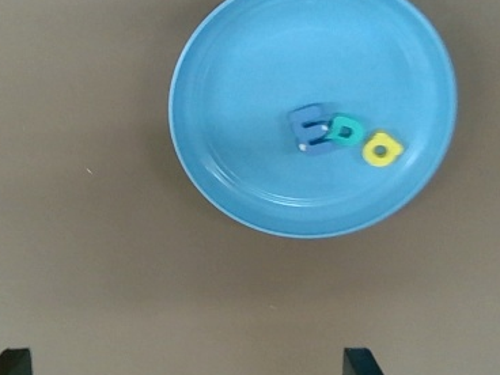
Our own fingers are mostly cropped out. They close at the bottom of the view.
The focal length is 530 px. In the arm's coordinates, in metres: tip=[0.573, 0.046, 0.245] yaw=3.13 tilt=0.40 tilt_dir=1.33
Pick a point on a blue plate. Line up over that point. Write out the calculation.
Blue plate: pixel (233, 87)
Spot straight below the gripper: (240, 92)
Error right in the picture ~ -0.005 m
Error up in the picture ~ 0.004 m
Picture right, in the arm's axes = (cos(yaw), sin(yaw)) = (cos(3.13), sin(3.13)) = (-1.000, 0.012)
Picture up, in the arm's axes = (-sin(yaw), cos(yaw)) = (-0.012, -1.000)
Move = error right * picture right + error up * picture up = -0.005 * (-1.000, 0.012) + 0.004 * (-0.012, -1.000) = (0.005, -0.004) m
New position = tip + move = (0.573, 0.046) + (0.005, -0.004) = (0.578, 0.042) m
Length of the move = sqrt(0.005**2 + (-0.004)**2) = 0.006 m
Already lined up (within 0.02 m)? 0.006 < 0.02, so yes
